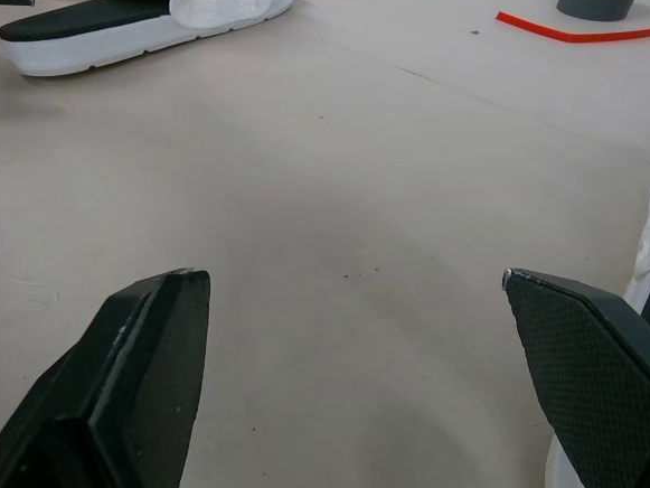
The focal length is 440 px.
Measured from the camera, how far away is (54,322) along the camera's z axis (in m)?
0.154

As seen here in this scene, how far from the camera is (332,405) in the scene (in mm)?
129

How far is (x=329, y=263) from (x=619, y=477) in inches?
4.81

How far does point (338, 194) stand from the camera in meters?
0.211

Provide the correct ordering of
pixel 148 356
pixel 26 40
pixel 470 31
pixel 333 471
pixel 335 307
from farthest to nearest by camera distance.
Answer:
pixel 470 31, pixel 26 40, pixel 335 307, pixel 333 471, pixel 148 356

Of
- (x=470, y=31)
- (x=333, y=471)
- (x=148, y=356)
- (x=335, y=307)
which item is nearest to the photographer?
(x=148, y=356)

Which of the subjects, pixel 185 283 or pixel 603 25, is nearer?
pixel 185 283

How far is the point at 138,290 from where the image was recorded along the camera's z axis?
0.245ft

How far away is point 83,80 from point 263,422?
0.294 meters

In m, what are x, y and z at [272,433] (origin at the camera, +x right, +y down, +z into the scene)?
(-0.014, 0.051, 0.117)

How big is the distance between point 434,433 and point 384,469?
1.8 centimetres

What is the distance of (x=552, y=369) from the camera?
0.082 m

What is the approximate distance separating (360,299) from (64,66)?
0.912 feet

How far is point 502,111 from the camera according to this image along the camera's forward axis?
29.8cm

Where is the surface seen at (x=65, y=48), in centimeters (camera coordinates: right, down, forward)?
(-18.1, -13.6, 29.4)

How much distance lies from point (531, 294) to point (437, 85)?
26.7cm

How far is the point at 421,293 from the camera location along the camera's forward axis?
0.543 feet

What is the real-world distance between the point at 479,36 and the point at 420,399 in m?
0.379

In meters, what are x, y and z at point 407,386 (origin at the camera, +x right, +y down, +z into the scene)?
(0.026, 0.044, 0.136)

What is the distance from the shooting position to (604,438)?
0.067 metres

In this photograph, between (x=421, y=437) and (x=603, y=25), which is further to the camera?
(x=603, y=25)

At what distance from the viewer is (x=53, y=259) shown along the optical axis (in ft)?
0.581
